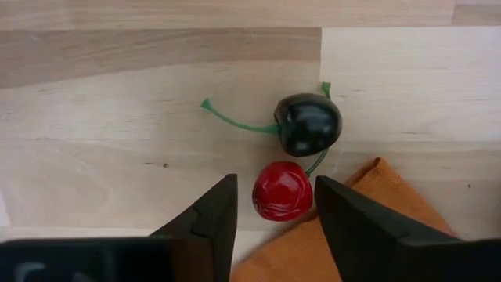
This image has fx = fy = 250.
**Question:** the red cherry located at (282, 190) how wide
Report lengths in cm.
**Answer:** 2.4

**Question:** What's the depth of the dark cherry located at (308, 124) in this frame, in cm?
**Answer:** 9.3

